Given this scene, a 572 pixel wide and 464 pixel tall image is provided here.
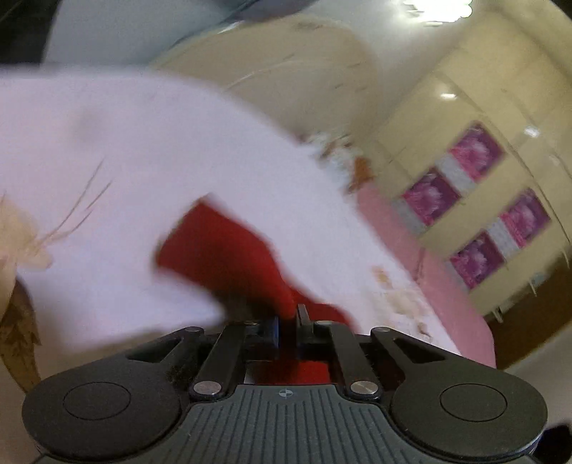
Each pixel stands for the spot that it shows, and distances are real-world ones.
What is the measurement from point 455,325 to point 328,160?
961 millimetres

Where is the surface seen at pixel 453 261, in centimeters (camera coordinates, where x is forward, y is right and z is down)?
(210.3, 151.3, 10.1)

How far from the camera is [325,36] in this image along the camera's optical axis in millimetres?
788

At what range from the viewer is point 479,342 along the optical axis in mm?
1193

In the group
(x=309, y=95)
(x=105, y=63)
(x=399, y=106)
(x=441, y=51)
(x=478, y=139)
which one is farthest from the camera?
(x=399, y=106)

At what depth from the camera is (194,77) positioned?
641mm

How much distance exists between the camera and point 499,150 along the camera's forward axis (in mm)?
1598

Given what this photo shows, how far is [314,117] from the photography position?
1.280m

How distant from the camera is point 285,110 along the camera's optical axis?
1.078 m

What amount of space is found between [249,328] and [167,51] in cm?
76.3

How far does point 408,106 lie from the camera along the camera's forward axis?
6.254 ft

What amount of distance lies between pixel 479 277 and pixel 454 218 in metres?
0.605

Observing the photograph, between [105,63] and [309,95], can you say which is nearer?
[105,63]

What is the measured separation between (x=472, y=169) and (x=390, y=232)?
3.909 ft

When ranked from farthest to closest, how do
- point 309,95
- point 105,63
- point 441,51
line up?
1. point 441,51
2. point 309,95
3. point 105,63

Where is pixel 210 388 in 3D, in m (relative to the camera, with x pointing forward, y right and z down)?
(0.061, -0.019, 0.035)

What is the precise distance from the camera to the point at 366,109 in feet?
5.148

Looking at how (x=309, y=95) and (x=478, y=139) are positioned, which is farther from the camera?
(x=478, y=139)

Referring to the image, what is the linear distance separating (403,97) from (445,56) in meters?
0.616

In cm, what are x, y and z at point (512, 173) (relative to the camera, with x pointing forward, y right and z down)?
(158.9, 189.1, -64.4)

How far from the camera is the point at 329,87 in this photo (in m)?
1.122

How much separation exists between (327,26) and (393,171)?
1640mm

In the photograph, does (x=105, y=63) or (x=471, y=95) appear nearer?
(x=105, y=63)
